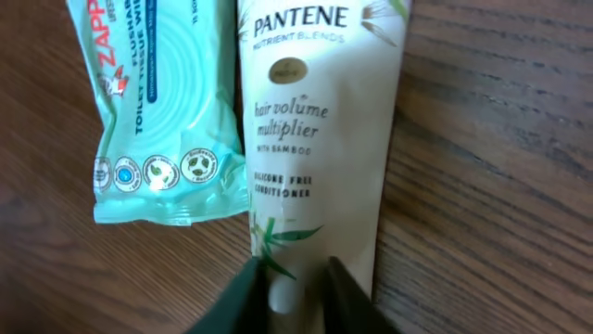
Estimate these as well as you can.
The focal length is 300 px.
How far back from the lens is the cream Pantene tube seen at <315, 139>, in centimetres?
8.5
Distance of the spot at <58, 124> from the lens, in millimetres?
186
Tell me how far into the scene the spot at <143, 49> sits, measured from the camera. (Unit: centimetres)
11.7
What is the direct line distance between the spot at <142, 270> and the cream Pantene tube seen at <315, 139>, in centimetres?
14.7
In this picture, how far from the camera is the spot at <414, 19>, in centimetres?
10.9
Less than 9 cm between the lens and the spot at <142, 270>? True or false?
false
